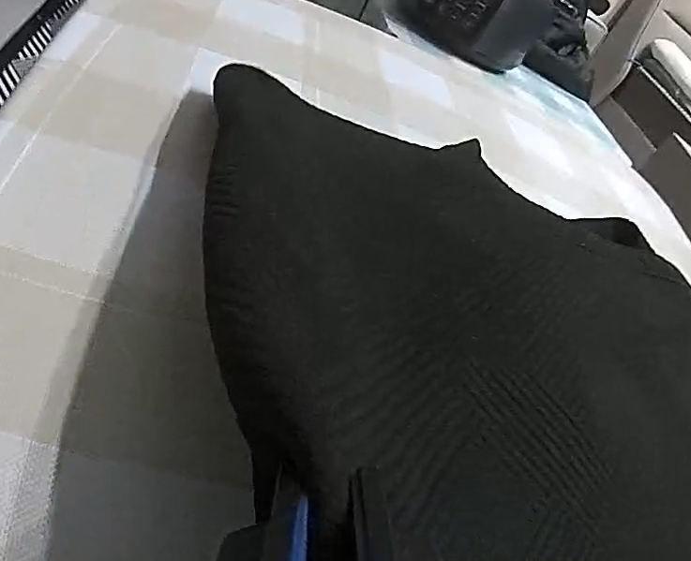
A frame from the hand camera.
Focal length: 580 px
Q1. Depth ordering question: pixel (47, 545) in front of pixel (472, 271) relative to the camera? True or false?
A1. true

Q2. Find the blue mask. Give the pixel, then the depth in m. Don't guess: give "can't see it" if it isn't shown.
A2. can't see it

